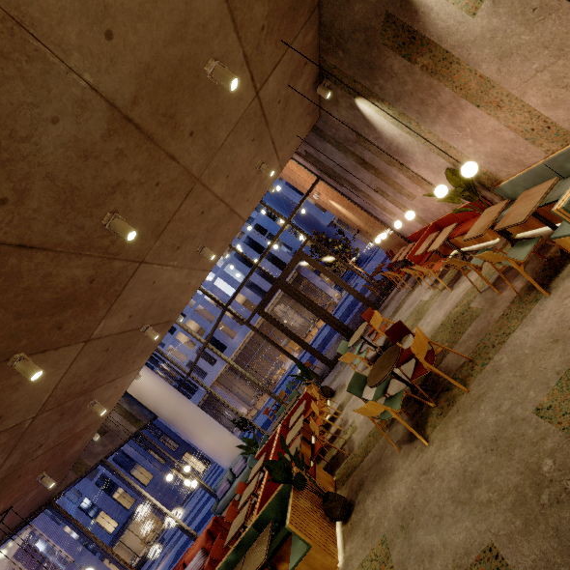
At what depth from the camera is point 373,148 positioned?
23.1 ft

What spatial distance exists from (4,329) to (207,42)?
143 inches

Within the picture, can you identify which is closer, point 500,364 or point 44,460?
point 500,364

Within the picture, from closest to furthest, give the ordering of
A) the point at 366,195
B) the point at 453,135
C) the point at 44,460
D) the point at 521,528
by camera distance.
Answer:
the point at 521,528 < the point at 453,135 < the point at 44,460 < the point at 366,195

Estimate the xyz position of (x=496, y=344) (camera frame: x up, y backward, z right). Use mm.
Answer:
(-756, -3837, 2678)

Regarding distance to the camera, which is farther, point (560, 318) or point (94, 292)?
point (94, 292)

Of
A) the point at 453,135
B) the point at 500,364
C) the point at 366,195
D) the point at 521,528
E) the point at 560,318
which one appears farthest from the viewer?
the point at 366,195

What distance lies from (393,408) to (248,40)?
491 centimetres

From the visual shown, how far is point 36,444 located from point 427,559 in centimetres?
643

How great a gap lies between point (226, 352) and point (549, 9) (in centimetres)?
3642

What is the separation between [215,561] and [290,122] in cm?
955

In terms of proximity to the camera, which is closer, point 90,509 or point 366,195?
point 366,195

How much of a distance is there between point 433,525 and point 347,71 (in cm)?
644

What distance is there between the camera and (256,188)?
6.85 meters

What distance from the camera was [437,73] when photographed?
164 inches

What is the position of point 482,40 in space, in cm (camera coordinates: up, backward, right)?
(268, -341, 217)

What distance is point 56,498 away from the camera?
8739 millimetres

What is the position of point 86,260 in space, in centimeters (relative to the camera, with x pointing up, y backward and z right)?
(28, -369, -233)

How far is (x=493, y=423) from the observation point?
9.98 feet

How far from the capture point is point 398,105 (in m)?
5.24

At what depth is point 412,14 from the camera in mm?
3703

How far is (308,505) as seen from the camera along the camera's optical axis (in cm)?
425

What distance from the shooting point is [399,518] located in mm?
3320
